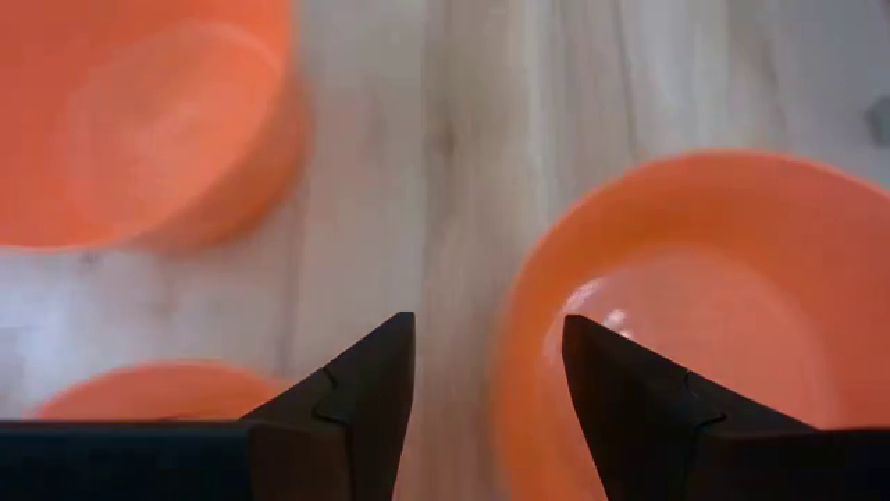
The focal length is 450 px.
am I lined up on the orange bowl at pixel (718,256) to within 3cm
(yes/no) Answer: no
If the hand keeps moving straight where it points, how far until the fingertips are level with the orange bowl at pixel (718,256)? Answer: Counting only the direction the gripper points, the orange bowl at pixel (718,256) is ahead of the jaw tips by 3.9cm.
